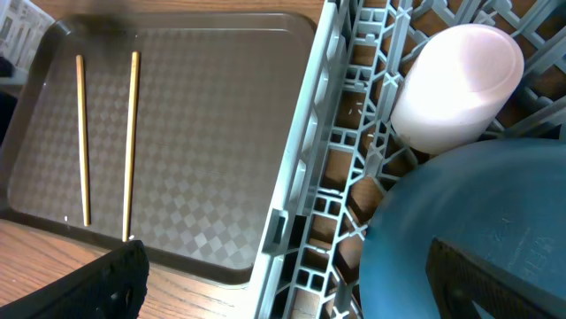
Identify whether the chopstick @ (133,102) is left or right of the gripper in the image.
Left.
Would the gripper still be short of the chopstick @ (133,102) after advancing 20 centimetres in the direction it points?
Yes.
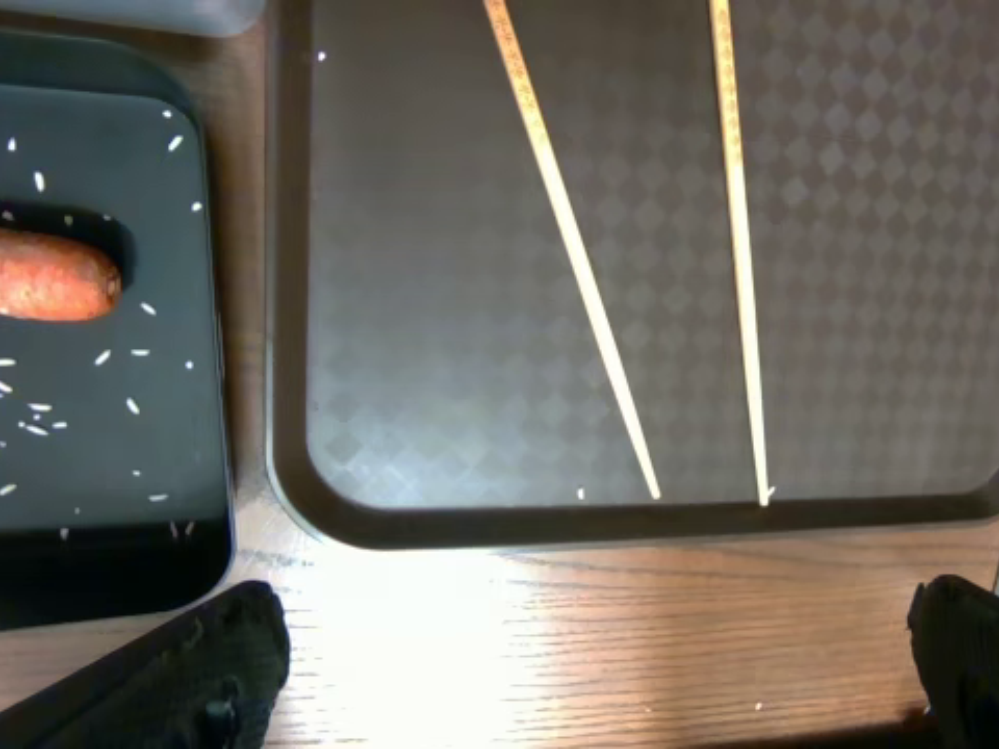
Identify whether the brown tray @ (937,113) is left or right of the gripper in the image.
Right.
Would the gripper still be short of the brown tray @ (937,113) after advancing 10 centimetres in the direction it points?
Yes.
